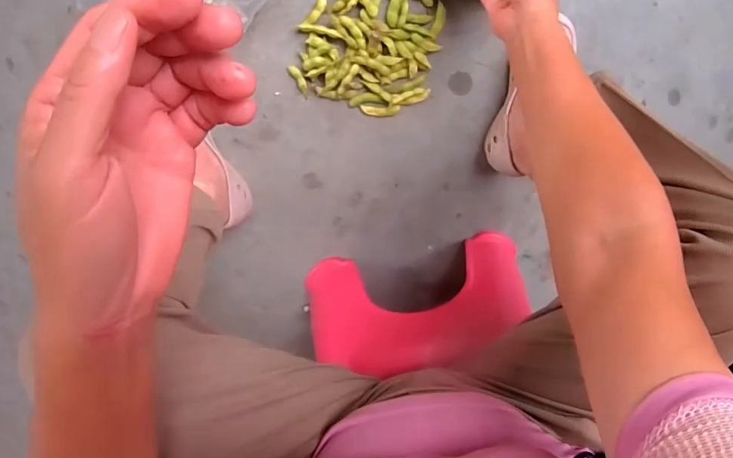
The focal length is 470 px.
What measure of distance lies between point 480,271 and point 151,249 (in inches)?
19.95

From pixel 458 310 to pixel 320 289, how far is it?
0.211m

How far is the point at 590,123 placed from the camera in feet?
0.956

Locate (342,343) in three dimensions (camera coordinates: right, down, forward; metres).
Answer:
(-0.031, 0.143, 0.574)

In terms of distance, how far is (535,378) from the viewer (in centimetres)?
36.2

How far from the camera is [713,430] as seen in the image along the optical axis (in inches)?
6.00

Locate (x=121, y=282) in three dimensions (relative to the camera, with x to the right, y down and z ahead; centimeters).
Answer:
(-8.0, 1.8, 13.7)

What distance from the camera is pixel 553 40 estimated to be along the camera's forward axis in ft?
1.096

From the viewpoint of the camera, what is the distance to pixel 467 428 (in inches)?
12.81

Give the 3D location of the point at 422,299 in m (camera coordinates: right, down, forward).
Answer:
(0.090, 0.116, 0.754)

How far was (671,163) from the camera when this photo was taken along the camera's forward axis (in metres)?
0.313

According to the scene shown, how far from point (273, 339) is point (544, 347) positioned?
54.0cm

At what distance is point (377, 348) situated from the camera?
54.7 centimetres

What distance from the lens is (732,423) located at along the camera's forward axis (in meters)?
0.151

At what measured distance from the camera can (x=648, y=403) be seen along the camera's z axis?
18.4 cm

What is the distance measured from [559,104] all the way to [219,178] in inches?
16.00
